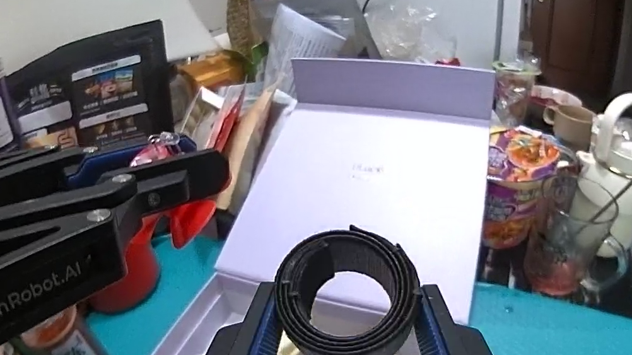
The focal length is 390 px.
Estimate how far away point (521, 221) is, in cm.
40.8
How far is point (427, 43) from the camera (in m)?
0.626
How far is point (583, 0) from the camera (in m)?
2.755
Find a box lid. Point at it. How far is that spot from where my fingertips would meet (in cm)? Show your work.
Where the fingertips would meet: at (352, 297), depth ≈ 12.9 cm
Box lid: at (380, 149), depth ≈ 38.3 cm
Ahead = object depth - fingertip depth = 38.3 - 12.9 = 25.4 cm
Right of the fingertips ≈ 3.0 cm
Down from the fingertips ≈ -7.8 cm
Straight-line distance = √(ahead² + right² + down²) = √(25.4² + 3.0² + (-7.8)²) = 26.7 cm
